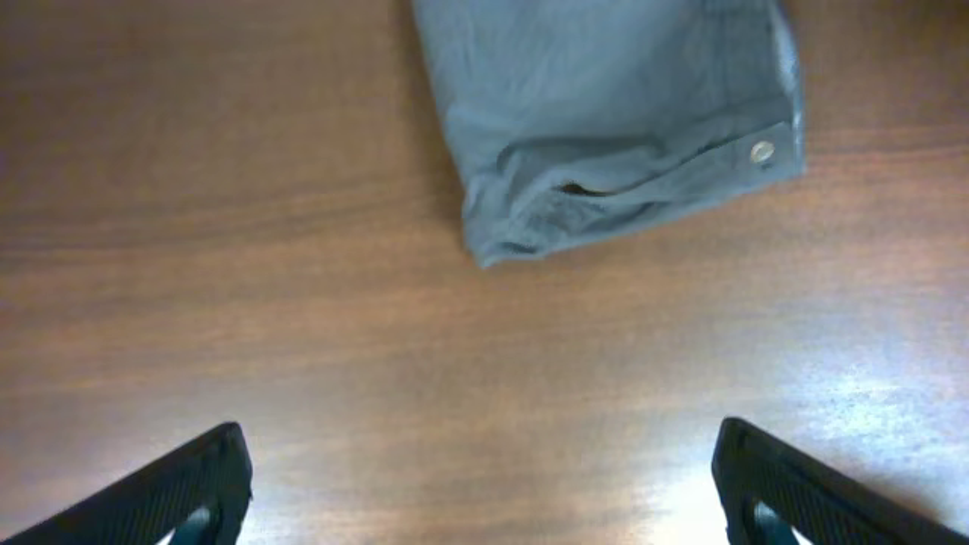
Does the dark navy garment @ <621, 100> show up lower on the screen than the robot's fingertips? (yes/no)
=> No
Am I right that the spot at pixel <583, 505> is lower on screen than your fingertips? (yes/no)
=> Yes
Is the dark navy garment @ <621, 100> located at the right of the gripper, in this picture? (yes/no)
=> Yes
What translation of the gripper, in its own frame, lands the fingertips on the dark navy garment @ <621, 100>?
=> Right: 100 mm / up: 28 mm / forward: 312 mm
